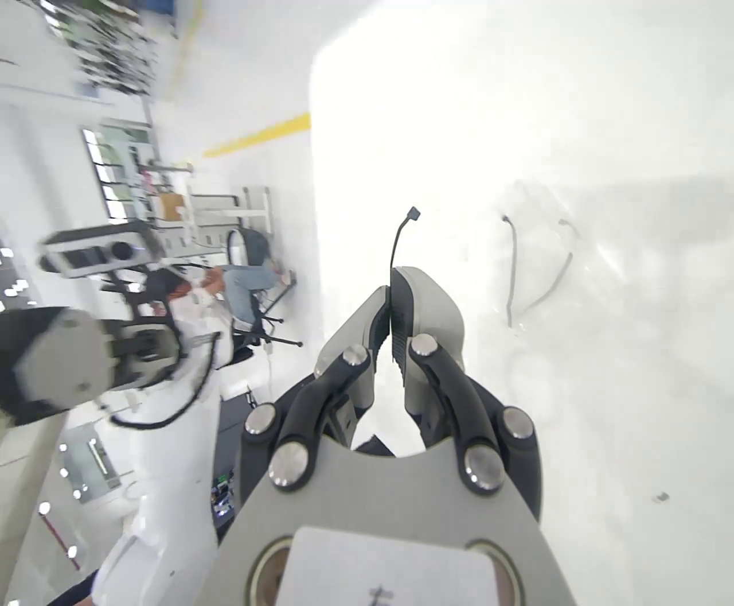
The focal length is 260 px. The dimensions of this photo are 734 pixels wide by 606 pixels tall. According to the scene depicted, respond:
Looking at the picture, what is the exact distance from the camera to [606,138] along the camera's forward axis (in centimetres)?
16.0

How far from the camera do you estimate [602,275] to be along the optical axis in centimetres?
17.2

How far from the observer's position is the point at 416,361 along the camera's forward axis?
84 mm

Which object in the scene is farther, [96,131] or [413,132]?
[96,131]

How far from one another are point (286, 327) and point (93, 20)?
5228 millimetres

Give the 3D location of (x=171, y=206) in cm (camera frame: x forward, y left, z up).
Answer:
(222.4, 189.8, 67.0)

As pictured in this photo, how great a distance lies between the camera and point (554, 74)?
6.85 inches

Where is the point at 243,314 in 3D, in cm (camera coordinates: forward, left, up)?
(214.9, 122.6, -26.6)

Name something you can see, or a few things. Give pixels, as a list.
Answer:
- thin black zip tie (396,240)

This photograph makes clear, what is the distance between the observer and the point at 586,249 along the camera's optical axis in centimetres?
17.6

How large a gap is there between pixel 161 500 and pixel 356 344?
0.425m

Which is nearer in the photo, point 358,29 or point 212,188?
point 358,29

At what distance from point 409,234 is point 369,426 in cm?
34.0

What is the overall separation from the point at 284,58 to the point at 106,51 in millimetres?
4783

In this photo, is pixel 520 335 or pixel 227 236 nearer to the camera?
pixel 520 335

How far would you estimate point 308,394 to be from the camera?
0.072m

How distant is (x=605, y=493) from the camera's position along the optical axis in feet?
0.634

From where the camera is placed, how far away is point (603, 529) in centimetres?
19.8
